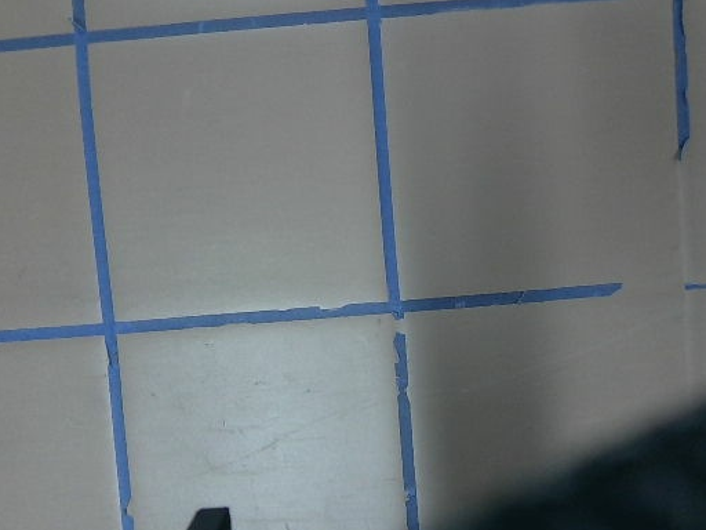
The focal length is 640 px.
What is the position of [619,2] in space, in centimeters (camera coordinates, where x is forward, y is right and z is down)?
(51.2, 21.5, -21.2)

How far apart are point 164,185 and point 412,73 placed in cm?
22.3

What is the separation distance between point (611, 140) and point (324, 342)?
0.29 meters

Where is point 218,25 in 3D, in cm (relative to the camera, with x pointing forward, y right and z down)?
(52.8, -10.9, -19.4)

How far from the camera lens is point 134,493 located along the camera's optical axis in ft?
1.77

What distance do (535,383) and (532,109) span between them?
224 millimetres

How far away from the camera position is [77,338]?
54.0cm

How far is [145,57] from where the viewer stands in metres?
0.53

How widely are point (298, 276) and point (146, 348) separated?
0.461ft

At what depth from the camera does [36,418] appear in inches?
21.36

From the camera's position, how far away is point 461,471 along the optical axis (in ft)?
1.73

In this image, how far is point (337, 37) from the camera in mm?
524

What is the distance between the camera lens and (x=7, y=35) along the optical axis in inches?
21.13

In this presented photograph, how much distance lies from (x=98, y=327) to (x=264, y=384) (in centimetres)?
14.6

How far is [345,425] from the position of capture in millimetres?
530

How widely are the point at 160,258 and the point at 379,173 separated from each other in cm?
19.5

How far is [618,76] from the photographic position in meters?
0.51

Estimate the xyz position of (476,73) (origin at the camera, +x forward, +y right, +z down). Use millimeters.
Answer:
(519, 100, -155)
